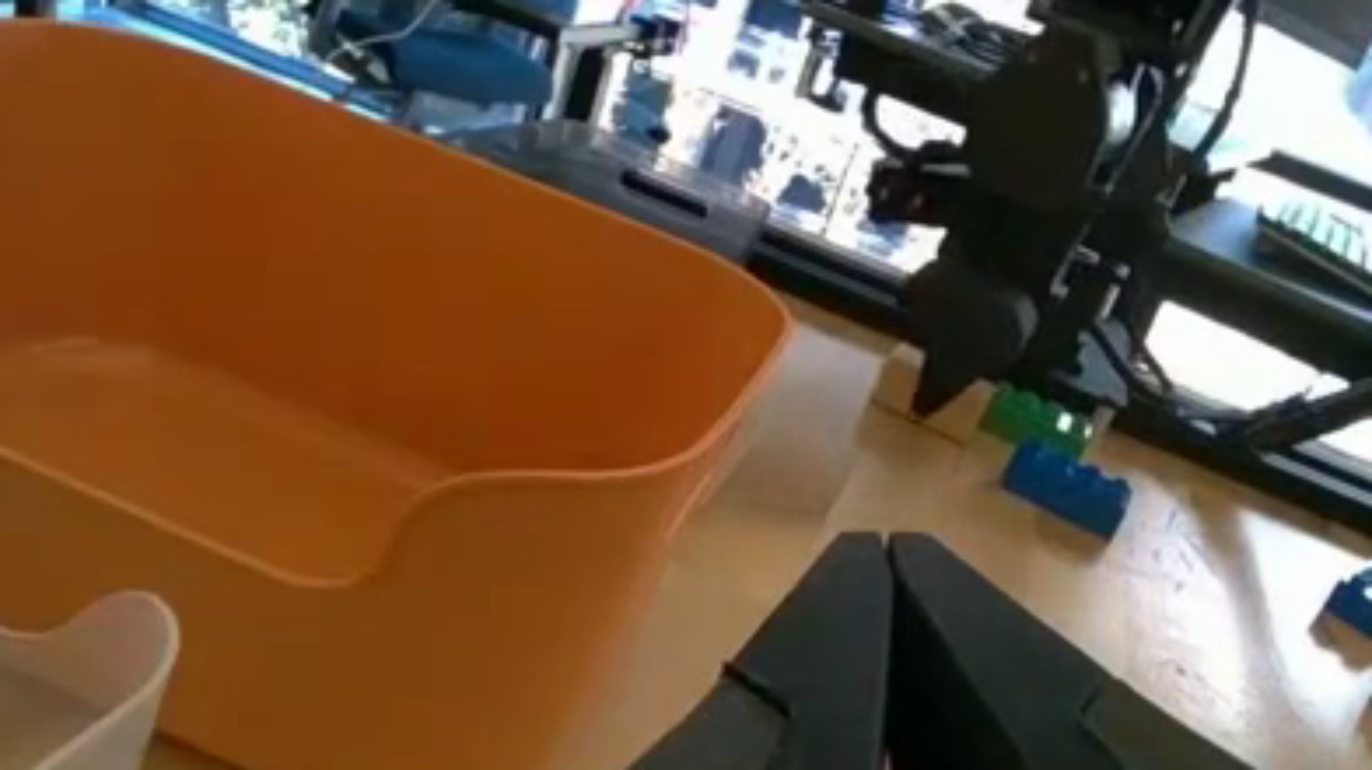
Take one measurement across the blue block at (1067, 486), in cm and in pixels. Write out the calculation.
True size ≈ 6.3 cm
Opposite edges: (1012, 458), (1121, 513)
Size in the image = √((1121 − 1012)² + (513 − 458)²) = 122 px
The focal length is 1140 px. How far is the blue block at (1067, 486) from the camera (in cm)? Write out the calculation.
Depth = focal length × true size / size in the image = 1140 × 6.3 / 122 = 58.9 cm
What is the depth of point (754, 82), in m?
3.506
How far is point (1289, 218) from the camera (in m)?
1.229
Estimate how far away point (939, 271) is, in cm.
57.1
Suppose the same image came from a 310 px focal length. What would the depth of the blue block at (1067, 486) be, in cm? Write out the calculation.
Depth = focal length × true size / size in the image = 310 × 6.3 / 122 = 16.0 cm
